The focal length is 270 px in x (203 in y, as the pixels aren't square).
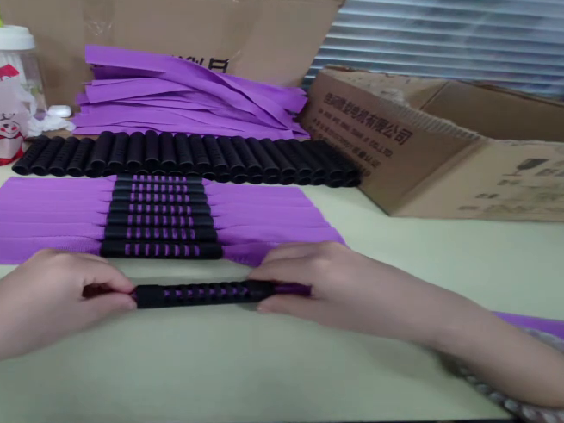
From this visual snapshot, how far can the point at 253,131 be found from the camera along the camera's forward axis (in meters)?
0.510

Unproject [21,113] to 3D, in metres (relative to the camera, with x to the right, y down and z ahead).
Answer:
(-0.310, -0.165, 0.237)

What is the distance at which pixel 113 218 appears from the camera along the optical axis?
246mm

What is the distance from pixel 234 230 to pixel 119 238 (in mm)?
123

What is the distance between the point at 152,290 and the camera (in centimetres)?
20.3

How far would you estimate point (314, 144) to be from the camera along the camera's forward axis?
0.508m

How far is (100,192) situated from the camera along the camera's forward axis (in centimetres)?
26.6

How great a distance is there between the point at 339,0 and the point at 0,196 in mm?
624

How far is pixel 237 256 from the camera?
27.5 centimetres

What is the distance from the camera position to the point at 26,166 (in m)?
0.251

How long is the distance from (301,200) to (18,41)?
48.6 centimetres

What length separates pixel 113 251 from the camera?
0.218 metres

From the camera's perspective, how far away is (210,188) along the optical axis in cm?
34.8

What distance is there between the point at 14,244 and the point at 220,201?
231 mm

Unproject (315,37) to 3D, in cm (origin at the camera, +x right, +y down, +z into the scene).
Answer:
(5.9, -40.0, 51.0)

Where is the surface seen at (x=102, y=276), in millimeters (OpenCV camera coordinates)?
(-118, 64, 165)

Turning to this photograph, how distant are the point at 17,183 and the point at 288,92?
0.519 m

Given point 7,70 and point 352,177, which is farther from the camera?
point 352,177

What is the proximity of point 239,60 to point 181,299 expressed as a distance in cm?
53.4
